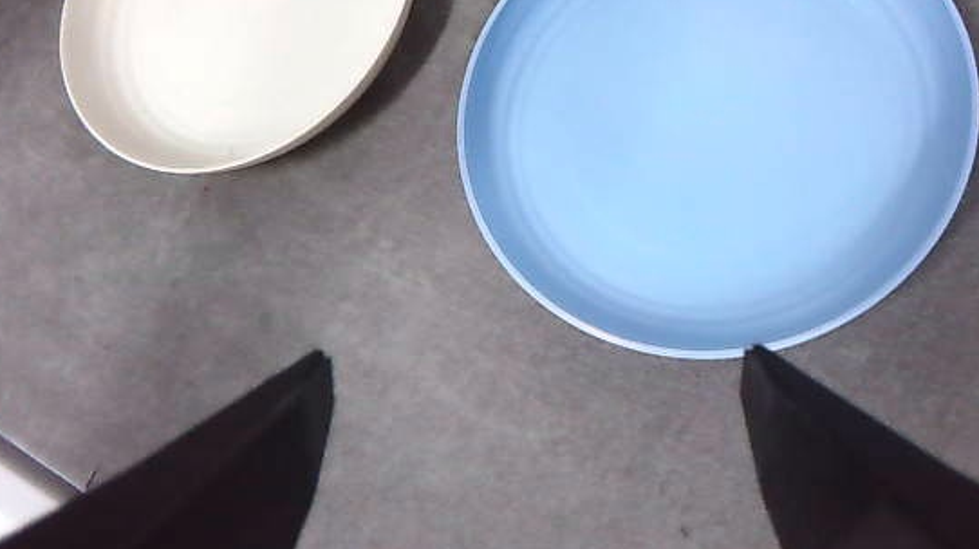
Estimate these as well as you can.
Along the tool axis, the blue plate located at <721, 109> sits beyond the tool tip by 0.22 m.
The white plate located at <226, 24> lies ahead of the gripper tips, along the gripper axis, by 0.32 m.
With respect to the gripper tips, the lateral displacement of the blue plate located at <721, 109> is 0.08 m to the right.
